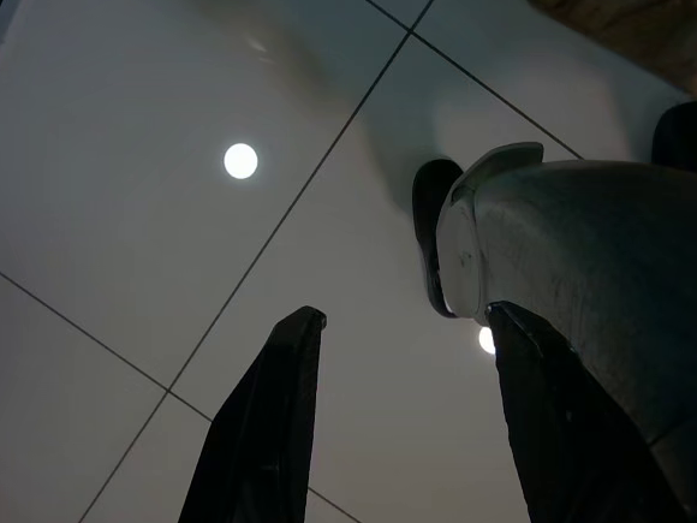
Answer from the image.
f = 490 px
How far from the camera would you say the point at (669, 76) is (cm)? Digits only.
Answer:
53.3
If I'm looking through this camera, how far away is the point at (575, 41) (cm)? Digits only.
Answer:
54.0
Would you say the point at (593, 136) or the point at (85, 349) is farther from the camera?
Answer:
point at (85, 349)
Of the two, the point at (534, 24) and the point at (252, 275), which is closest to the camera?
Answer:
point at (534, 24)
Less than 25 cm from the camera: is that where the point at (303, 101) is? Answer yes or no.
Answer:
No.
